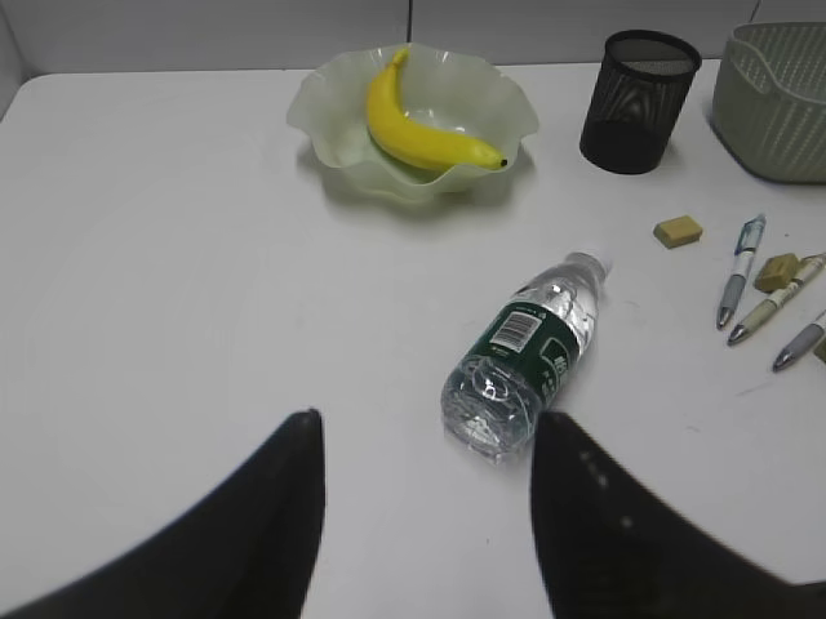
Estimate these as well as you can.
If the bottle near 506,381 should be pushed toward the blue-grey pen near 750,239, do the fingers go on its right or left side in the camera image?
Answer:
left
If the two objects were actually the same size, which would look bigger in the image, the curved yellow banana near 422,147 or the bottle near 506,381?
Answer:
the bottle
Suppose the frame were flipped horizontally; would the blue-grey pen near 750,239 then be rightward of the bottle near 506,381?
Answer:
no
In a depth visualization where nearer surfaces are drawn brighter, which would appear brighter, the bottle near 506,381 or the blue-grey pen near 750,239?
Answer:
the bottle
